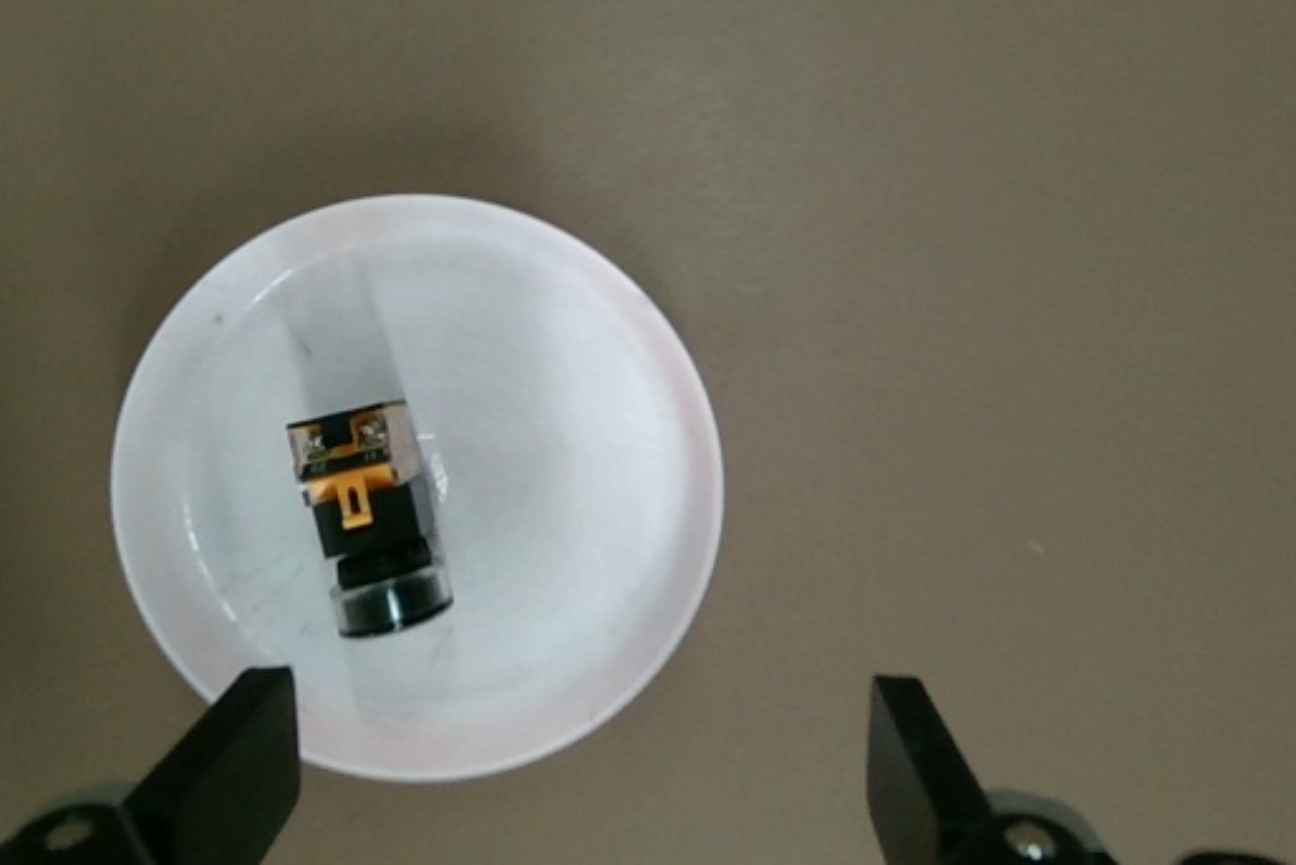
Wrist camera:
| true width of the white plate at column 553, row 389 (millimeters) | 187 |
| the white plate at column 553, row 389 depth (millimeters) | 312 |
